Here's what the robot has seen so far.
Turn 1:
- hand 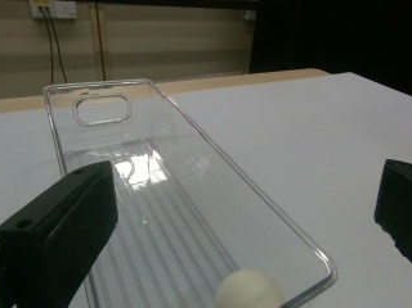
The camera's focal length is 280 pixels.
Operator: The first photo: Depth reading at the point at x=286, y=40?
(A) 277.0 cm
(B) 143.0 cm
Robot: (B) 143.0 cm
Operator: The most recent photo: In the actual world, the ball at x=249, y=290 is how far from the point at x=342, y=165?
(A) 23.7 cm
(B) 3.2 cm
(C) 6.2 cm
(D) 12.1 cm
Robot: (A) 23.7 cm
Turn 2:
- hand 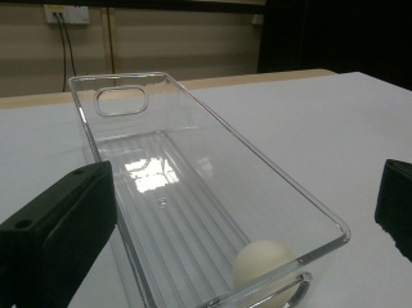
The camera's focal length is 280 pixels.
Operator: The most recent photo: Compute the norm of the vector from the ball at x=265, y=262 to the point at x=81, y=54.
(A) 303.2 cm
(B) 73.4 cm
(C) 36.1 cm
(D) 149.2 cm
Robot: (D) 149.2 cm
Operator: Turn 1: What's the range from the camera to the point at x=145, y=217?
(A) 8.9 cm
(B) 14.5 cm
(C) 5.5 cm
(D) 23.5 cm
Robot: (D) 23.5 cm
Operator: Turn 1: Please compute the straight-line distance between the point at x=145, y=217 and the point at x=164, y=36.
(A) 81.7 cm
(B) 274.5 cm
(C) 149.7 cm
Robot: (C) 149.7 cm
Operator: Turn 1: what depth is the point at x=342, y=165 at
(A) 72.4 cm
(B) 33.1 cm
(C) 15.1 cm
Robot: (B) 33.1 cm
